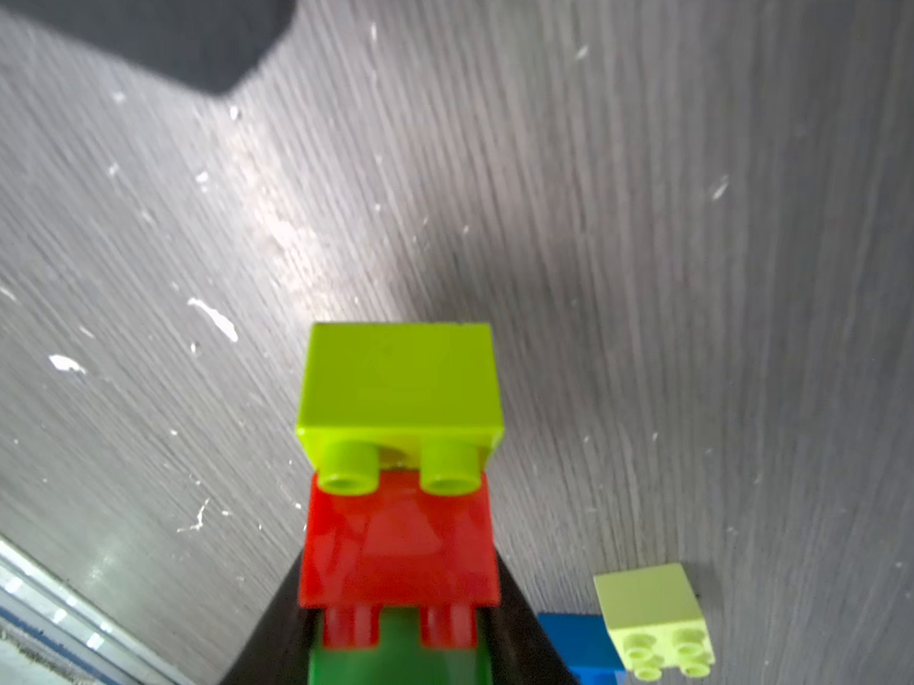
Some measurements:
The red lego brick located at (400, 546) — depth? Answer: ~2.7 inches.
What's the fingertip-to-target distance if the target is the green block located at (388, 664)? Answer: ~1.1 inches.
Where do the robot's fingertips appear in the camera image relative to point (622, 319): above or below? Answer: Below.
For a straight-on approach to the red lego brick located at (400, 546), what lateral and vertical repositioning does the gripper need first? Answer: Left: 0.1 inches, then up: 1.1 inches.
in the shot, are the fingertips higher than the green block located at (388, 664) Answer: Yes.
